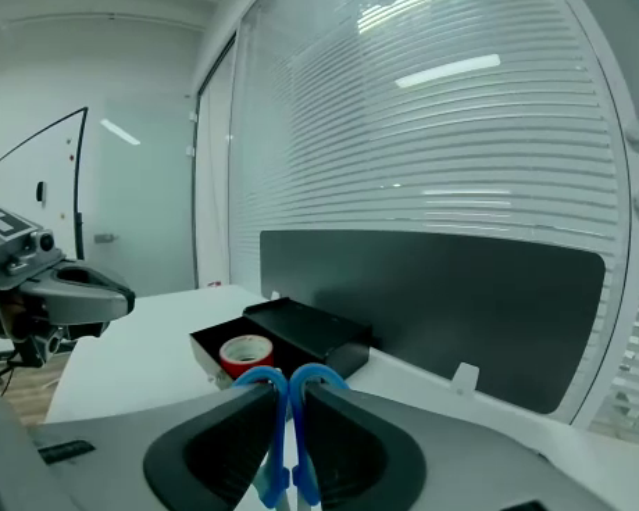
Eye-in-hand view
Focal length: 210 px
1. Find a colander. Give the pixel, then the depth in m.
The camera can't see the colander from here.
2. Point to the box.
(316, 329)
